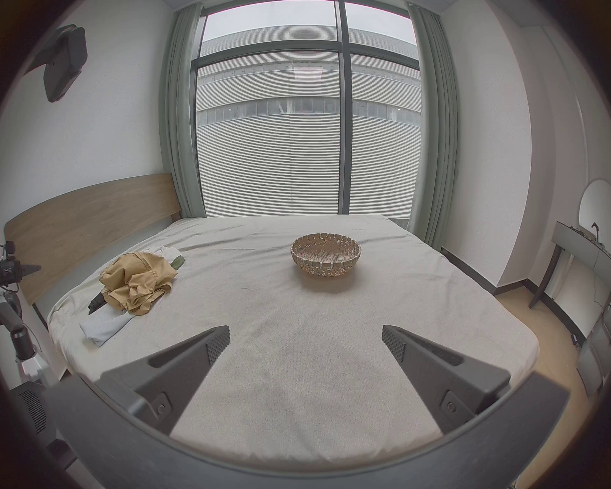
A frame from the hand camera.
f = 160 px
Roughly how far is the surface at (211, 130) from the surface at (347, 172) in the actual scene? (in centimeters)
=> 133.0
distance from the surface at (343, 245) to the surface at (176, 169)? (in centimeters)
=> 158.9
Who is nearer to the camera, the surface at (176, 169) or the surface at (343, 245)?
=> surface at (343, 245)
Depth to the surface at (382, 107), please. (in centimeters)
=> 109.3
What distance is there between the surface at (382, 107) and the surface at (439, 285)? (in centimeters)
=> 148.5
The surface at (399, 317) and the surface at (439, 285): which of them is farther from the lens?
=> surface at (439, 285)
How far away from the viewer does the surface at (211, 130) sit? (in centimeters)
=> 122.6
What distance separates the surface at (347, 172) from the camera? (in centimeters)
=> 132.6
